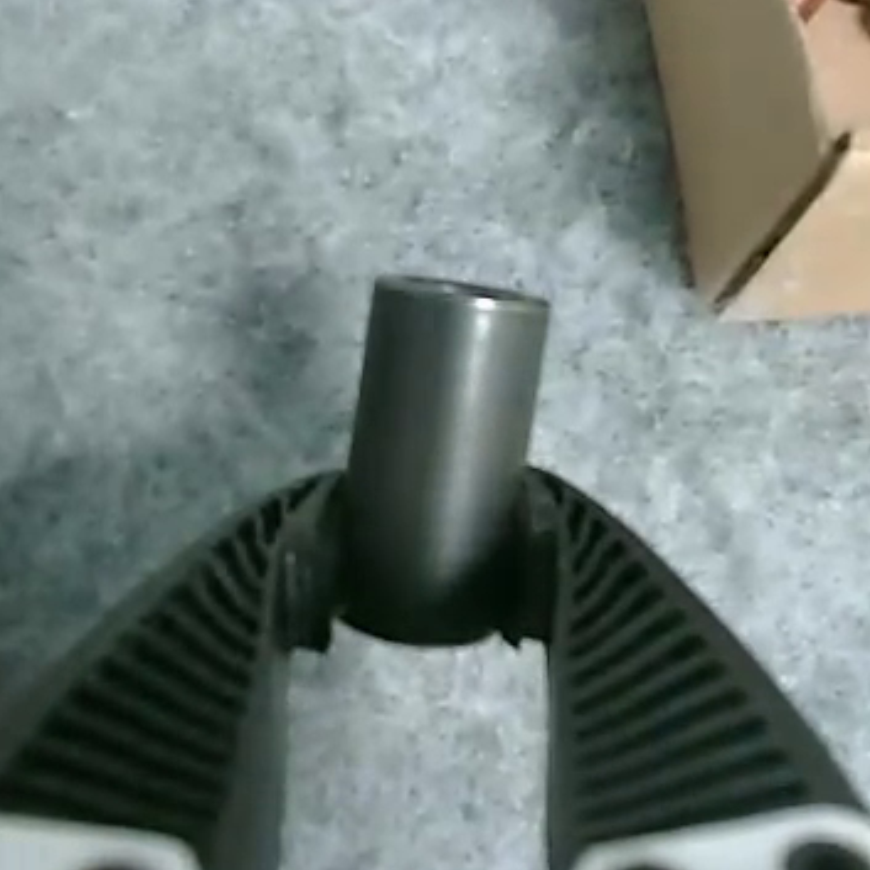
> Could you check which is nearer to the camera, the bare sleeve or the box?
The bare sleeve.
